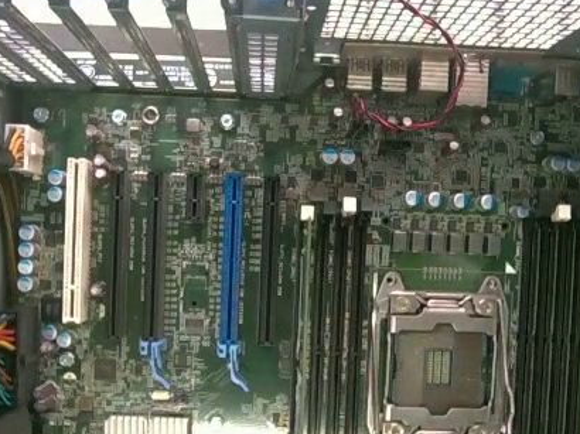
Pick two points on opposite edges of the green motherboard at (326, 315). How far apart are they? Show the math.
Physical span ≈ 26.4 cm
Opposite edges: (42, 315), (522, 316)
Span in the image = √((522 − 42)² + (316 − 315)²) = 480 px
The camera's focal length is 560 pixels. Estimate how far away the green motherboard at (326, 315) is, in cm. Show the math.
Distance = focal length × physical span ÷ span in the image = 560 × 26.4 ÷ 480 = 30.8 cm
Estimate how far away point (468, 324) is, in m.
0.302
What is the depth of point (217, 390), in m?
0.307
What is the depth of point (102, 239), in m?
0.303
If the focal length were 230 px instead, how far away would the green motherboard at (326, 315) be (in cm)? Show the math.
Distance = focal length × physical span ÷ span in the image = 230 × 26.4 ÷ 480 = 12.7 cm
